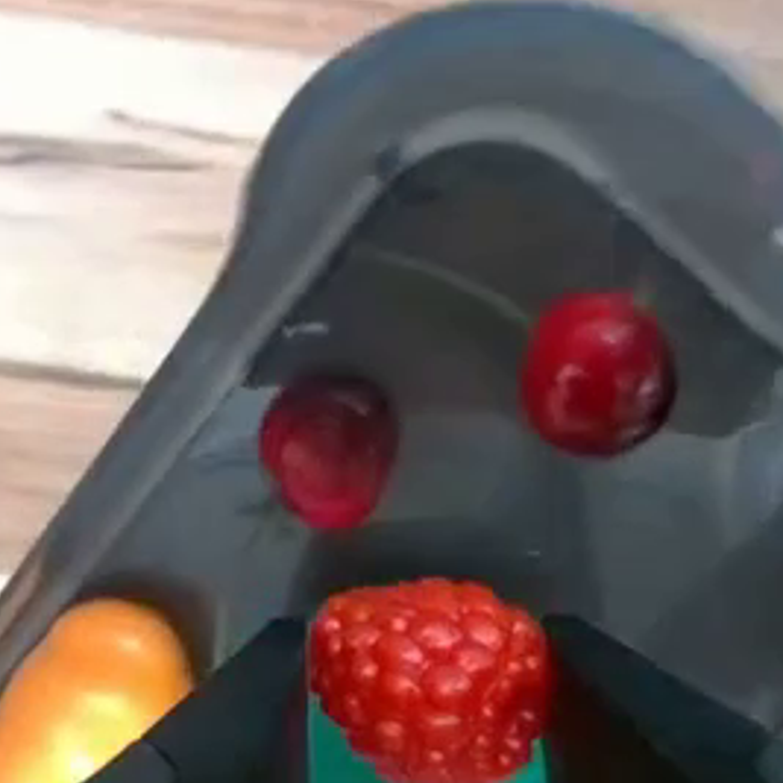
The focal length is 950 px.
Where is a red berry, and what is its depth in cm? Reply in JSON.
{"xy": [599, 362], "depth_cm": 13.4}
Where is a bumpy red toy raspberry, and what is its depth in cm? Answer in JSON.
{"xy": [429, 655], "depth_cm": 9.6}
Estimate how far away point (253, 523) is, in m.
0.172
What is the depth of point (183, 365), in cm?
16.2
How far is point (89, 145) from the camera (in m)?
0.150
